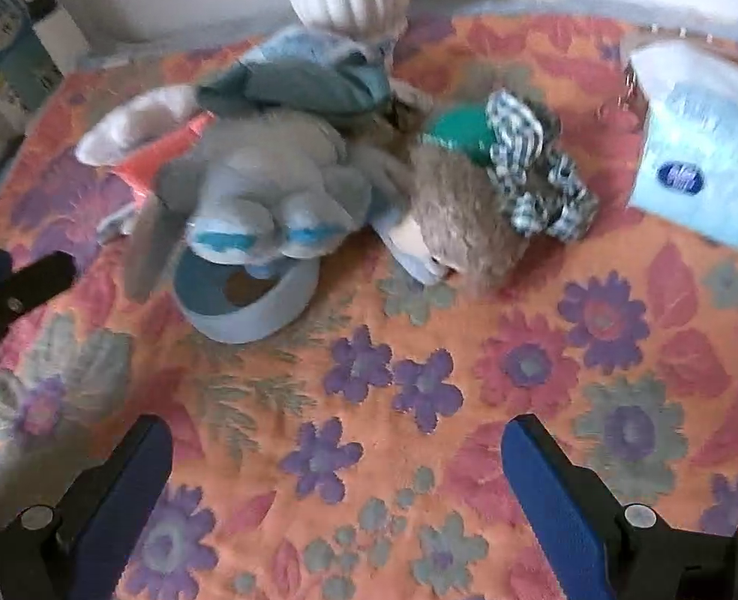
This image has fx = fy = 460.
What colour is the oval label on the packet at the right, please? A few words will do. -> Dark blue
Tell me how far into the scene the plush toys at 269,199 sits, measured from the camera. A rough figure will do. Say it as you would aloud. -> fifteen centimetres
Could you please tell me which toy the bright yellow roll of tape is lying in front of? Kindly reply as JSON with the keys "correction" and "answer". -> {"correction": "The ring-shaped roll is pale blue-grey, not bright yellow.", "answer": "It is in front of the grey plush toy with big eyes."}
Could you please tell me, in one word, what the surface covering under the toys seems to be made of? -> Fabric
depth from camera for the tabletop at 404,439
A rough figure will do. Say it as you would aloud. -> sixteen centimetres
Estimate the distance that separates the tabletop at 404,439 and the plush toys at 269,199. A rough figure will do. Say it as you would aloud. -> ten centimetres
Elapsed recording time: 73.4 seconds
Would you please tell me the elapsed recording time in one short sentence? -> The elapsed recording time is 73.4 seconds.
